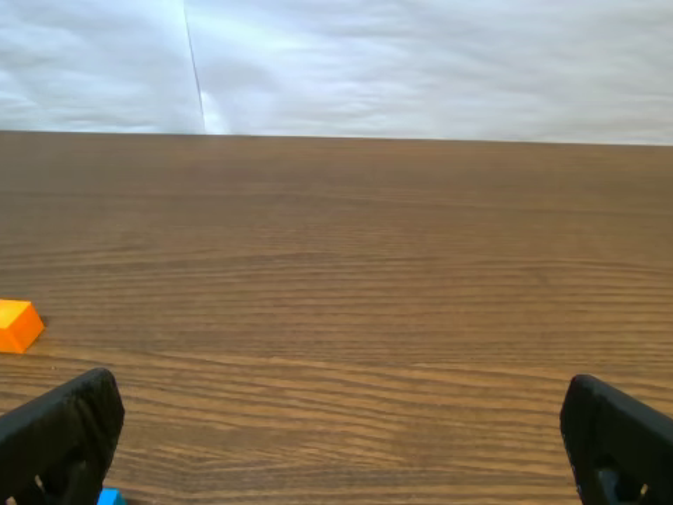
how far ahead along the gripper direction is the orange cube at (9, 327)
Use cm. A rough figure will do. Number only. 17
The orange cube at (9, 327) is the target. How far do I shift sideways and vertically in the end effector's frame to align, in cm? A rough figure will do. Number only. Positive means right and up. -23, -11
